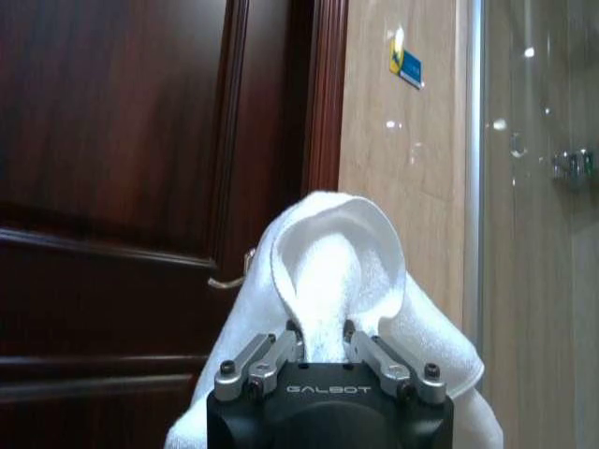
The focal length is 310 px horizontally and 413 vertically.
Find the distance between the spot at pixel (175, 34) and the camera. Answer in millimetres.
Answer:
It's 573 mm away.
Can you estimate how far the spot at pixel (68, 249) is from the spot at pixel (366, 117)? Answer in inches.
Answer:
Best guess: 22.4 in.
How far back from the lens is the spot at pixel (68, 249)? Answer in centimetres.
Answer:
The depth is 47.4 cm.
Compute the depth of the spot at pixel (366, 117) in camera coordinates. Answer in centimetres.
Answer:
It's roughly 65.4 cm from the lens.
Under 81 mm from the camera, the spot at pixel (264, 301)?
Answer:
no
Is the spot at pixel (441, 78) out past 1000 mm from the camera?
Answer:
no
